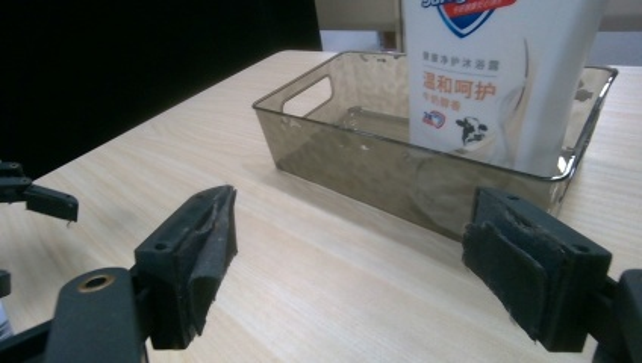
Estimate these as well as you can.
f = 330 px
**From the camera's point of view, is the tray at pixel (318,142) or the bottle at pixel (492,74) farther away?**
The tray

**From the camera's point of view, is point (609,295) or point (94,244) farther away?**
Point (94,244)

**From the camera's point of view, is point (356,298) or point (81,120) farther away?**
Point (81,120)

